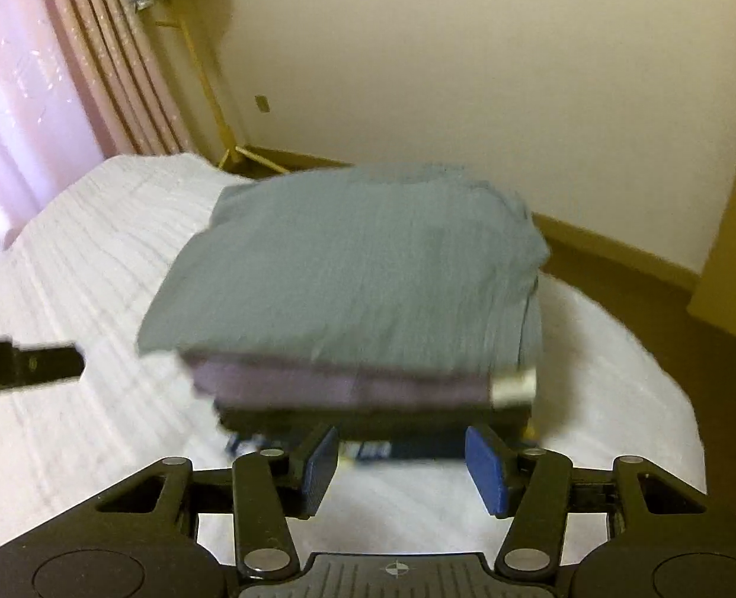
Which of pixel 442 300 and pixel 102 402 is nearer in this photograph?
pixel 442 300

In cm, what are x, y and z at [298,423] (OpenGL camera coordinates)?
(-5.3, -9.4, -32.1)

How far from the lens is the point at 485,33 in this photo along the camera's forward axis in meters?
0.980

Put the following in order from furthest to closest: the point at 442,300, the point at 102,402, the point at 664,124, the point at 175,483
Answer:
the point at 664,124, the point at 102,402, the point at 442,300, the point at 175,483

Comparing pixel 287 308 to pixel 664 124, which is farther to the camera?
pixel 664 124

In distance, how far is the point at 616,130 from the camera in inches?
36.92

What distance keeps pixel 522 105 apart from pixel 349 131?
2.175ft

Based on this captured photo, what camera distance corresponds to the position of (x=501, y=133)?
1.175m

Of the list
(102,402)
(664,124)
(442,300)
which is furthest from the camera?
(664,124)

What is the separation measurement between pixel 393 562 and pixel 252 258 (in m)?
0.288

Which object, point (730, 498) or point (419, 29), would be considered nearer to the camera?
point (730, 498)

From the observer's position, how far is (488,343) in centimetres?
25.0

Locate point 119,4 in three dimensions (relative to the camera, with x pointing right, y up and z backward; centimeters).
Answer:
(-89.5, 106.8, -112.6)

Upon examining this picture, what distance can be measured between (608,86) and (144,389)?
1.138 m

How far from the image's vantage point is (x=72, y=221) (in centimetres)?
85.8

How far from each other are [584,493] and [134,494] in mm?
94

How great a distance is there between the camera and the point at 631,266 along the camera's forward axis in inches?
45.20

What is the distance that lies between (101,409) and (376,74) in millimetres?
1227

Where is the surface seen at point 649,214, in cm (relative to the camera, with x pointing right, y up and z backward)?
(77.1, 24.4, -101.7)

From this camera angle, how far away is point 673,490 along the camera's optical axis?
0.218 feet

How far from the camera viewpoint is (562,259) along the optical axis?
123.3 centimetres

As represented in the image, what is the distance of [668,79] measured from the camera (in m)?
0.753

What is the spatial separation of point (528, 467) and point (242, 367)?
9.11 inches
